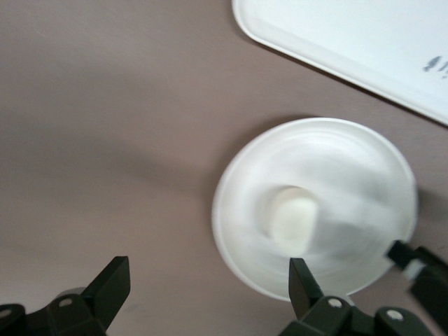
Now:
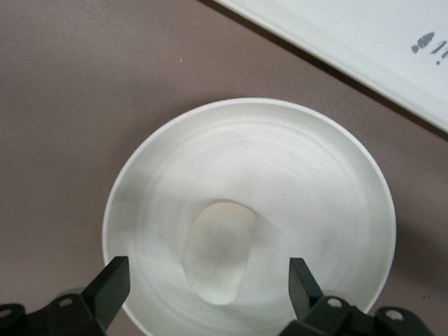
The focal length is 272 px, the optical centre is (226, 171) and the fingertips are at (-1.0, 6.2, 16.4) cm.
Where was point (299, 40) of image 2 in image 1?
[339, 72]
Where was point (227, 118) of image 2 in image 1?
[293, 130]
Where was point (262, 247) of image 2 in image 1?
[321, 217]
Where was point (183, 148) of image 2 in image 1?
[262, 152]
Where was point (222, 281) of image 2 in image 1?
[295, 241]
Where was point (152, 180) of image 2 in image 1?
[242, 175]
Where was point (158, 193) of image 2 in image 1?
[245, 184]
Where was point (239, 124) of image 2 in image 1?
[301, 134]
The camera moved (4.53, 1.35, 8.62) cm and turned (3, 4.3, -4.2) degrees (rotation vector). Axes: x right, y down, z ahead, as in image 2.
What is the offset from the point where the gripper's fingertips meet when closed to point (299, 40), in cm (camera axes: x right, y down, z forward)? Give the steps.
In image 1: (339, 72)
Lens distortion: small
With the camera's turn undone = (339, 72) rotated by (-3, -4.3, 4.2) degrees = (320, 98)
Parallax in y = 98 - 40 = 58 px
Pixels from centre = 98 - 171 = -73 px
Depth = (focal length * move down - pixels from centre * move ahead) / parallax = (272 * 1.35 - (-73) * 8.62) / 58 = (367.2 - (-629.26)) / 58 = 996.46 / 58 = 17.2 cm
Right of the camera = (x - centre x) * depth / focal length = (299 - 226) * 17.2 / 272 = 4.6 cm
Down from the camera = (y - centre y) * depth / focal length = (40 - 171) * 17.2 / 272 = -8.3 cm
From the fingertips = (right, down, depth) - fingertips = (4.6, -8.3, 17.2) - (-1.0, 6.2, 16.4) = (5.6, -14.5, 0.8) cm
Between the fingers? no
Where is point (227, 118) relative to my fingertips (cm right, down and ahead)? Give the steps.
In image 1: (293, 130)
Lens distortion: small
With the camera's turn undone = (293, 130) rotated by (-3, -4.3, 4.2) degrees = (274, 149)
Parallax in x = 274 - 227 = 47 px
Pixels from centre = 274 - 226 = 48 px
Depth = (focal length * move right - pixels from centre * move ahead) / parallax = (272 * 4.53 - 48 * 8.62) / 47 = (1232.16 - 413.76) / 47 = 818.4 / 47 = 17.4 cm
Right of the camera = (x - centre x) * depth / focal length = (227 - 226) * 17.4 / 272 = 0.1 cm
Down from the camera = (y - centre y) * depth / focal length = (118 - 171) * 17.4 / 272 = -3.4 cm
From the fingertips = (right, down, depth) - fingertips = (0.1, -3.4, 17.4) - (-1.0, 6.2, 16.4) = (1.1, -9.6, 1.0) cm
Between the fingers? no
